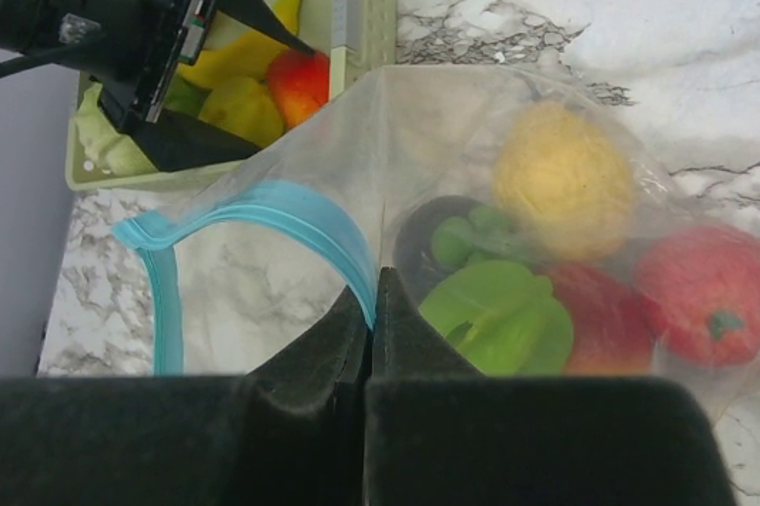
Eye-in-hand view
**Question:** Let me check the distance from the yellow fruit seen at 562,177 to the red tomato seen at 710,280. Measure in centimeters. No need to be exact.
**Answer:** 9 centimetres

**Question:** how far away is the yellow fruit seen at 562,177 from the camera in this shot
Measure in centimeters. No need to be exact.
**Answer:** Estimated at 31 centimetres.

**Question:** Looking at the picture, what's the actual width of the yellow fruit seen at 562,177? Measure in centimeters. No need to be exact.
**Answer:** My estimate is 9 centimetres.

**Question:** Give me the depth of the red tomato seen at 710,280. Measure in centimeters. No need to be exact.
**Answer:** Close to 26 centimetres.

